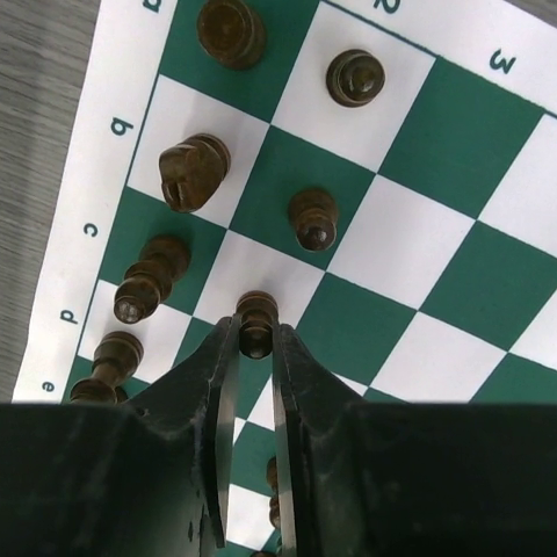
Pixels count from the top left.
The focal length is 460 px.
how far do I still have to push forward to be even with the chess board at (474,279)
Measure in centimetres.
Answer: 1.8 centimetres
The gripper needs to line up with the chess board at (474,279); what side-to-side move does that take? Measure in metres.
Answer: right 0.075 metres
